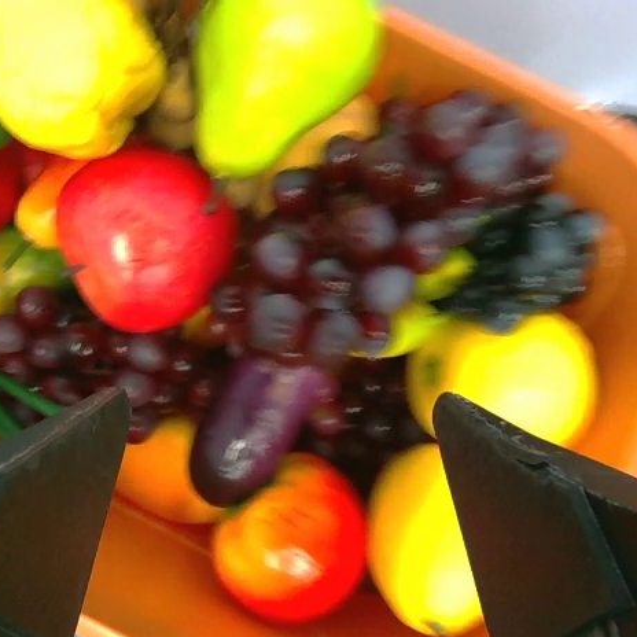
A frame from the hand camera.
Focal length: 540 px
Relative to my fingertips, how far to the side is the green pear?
0.1 in to the left
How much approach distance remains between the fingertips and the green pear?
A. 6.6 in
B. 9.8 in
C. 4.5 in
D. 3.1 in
C
